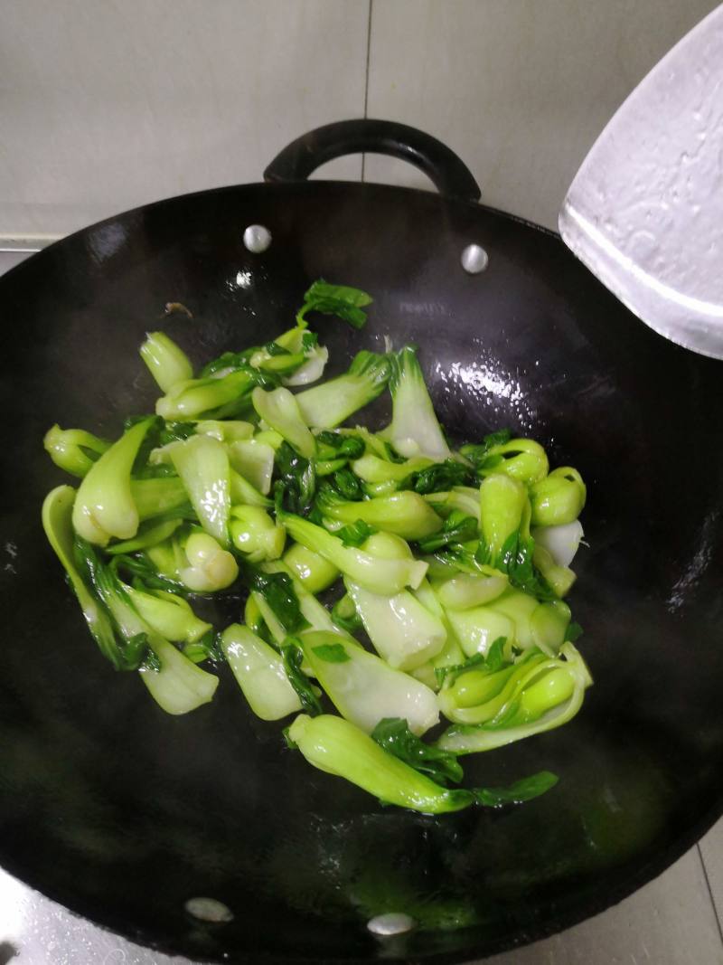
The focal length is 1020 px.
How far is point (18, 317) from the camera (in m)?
0.481
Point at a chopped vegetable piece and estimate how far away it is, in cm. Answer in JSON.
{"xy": [259, 674], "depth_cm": 44.9}
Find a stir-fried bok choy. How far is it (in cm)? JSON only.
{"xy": [331, 562], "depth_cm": 47.0}
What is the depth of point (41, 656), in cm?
44.1
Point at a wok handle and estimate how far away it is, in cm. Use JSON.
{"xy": [375, 144], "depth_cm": 51.0}
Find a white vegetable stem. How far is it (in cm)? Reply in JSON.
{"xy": [399, 627], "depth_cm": 45.2}
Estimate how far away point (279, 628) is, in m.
0.457
